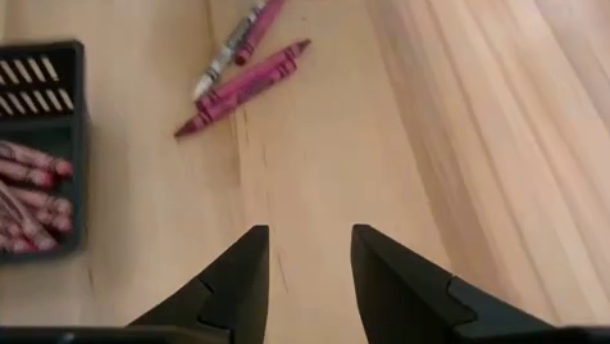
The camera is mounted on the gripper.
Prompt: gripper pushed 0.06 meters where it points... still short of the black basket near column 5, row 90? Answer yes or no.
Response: yes

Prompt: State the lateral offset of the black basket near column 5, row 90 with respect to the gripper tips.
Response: 0.160 meters left

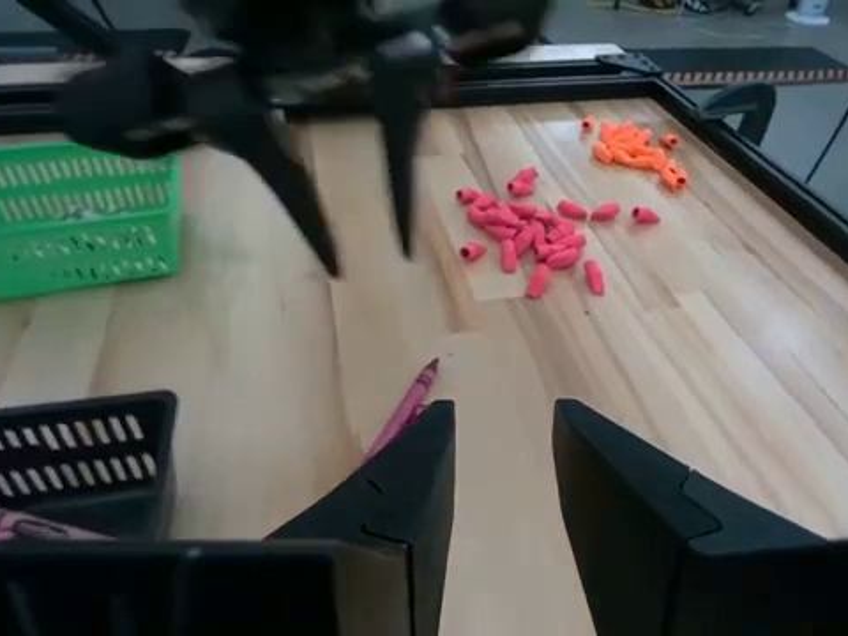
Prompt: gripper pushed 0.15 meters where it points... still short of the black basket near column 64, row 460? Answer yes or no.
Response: no

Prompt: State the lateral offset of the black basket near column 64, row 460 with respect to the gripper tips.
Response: 0.186 meters left

